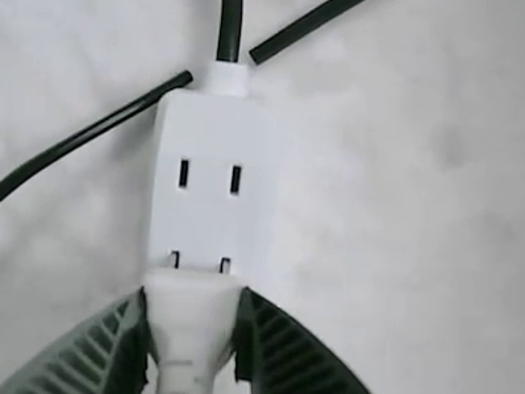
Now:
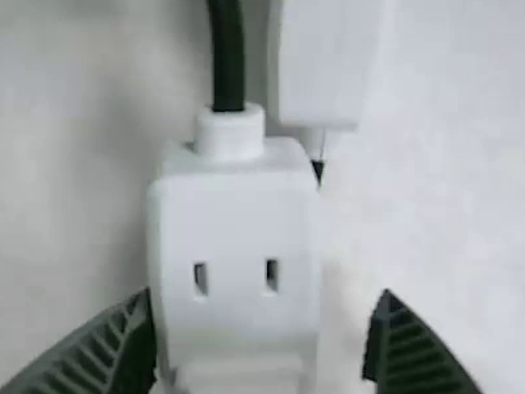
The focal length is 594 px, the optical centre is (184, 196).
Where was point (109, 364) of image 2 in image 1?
on the gripper
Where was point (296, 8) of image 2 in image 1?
out of view
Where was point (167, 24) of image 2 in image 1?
out of view
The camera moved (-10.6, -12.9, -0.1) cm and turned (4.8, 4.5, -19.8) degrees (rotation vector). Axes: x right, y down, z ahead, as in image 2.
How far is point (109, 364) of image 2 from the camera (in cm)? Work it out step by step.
In image 1: it moves with the camera, so can't triangulate
Estimated depth ≈ 10.6 cm
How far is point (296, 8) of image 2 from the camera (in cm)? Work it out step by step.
In image 1: out of view, so can't triangulate
Estimated depth ≈ 10.8 cm
